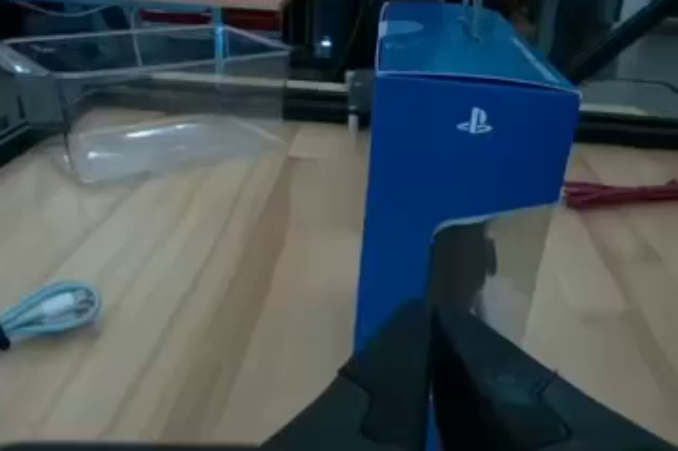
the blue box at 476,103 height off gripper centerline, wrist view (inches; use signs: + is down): -1.1
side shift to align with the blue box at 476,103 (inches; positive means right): +0.7
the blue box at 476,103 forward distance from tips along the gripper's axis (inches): 3.7
